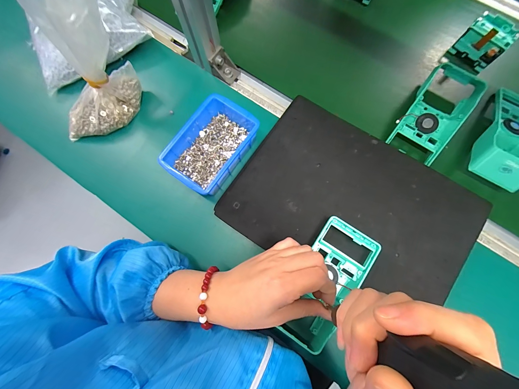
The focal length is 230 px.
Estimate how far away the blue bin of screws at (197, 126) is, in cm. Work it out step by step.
Endpoints: (239, 105), (181, 182)
Real size ≈ 15.9 cm
Size in the image = √((239 − 181)² + (182 − 105)²) = 96 px
Depth = focal length × real size ÷ size in the image = 230 × 15.9 ÷ 96 = 38.1 cm
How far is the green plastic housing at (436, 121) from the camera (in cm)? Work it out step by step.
Endpoints: (483, 80), (425, 165)
Real size ≈ 17.6 cm
Size in the image = √((483 − 425)² + (165 − 80)²) = 103 px
Depth = focal length × real size ÷ size in the image = 230 × 17.6 ÷ 103 = 39.3 cm
